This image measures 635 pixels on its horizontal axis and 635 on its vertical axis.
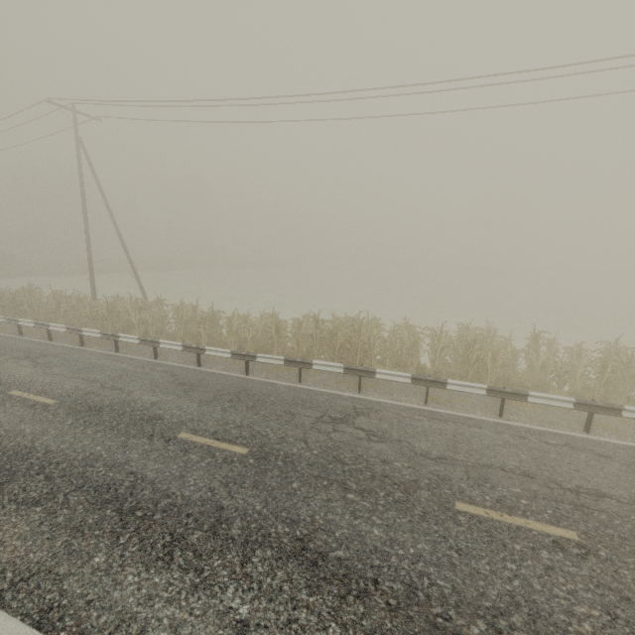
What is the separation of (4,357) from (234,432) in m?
10.4

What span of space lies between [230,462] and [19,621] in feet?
10.7

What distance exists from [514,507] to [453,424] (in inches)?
108

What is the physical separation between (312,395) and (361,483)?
12.5 ft

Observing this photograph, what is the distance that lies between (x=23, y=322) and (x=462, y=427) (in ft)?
59.5

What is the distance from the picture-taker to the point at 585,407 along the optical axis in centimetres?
798

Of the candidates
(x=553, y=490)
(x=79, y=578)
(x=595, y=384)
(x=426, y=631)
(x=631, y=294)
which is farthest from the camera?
(x=631, y=294)

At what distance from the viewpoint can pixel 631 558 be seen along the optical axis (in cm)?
464

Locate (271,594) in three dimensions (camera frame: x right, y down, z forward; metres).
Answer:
(-0.59, 3.56, 4.07)

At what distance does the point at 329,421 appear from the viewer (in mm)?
8047

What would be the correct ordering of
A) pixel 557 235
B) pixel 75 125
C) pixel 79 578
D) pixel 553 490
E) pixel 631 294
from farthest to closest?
pixel 557 235, pixel 631 294, pixel 75 125, pixel 553 490, pixel 79 578

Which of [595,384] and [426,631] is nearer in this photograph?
[426,631]

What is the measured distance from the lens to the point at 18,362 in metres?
11.1

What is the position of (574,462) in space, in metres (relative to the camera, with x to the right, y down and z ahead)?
(5.48, 3.09, 6.75)

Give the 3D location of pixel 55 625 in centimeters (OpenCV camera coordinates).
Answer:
(-309, 363, 374)

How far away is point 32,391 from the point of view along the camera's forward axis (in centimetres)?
908

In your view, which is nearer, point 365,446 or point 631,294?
point 365,446

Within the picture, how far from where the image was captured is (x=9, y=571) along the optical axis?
432cm

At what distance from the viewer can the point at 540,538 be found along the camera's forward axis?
4.91m

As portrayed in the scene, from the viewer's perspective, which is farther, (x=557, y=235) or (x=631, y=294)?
(x=557, y=235)
